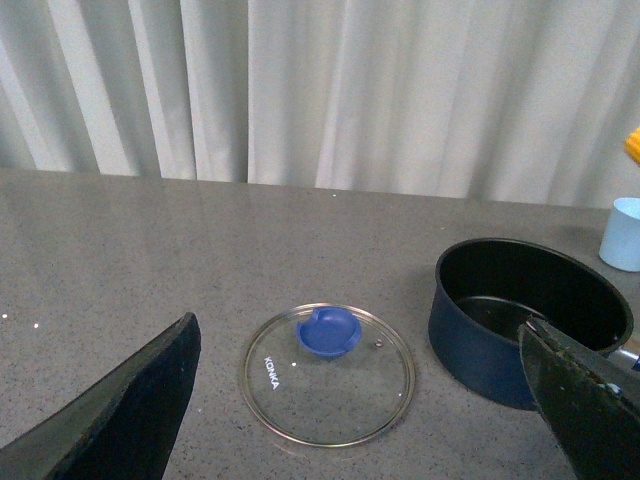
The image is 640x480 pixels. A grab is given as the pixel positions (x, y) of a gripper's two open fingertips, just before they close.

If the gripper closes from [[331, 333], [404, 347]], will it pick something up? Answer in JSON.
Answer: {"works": false, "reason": "finger_hits_object"}

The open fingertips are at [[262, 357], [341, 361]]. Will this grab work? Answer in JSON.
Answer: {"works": false, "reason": "finger_hits_object"}

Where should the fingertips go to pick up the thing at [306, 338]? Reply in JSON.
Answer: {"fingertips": [[284, 350], [370, 354]]}

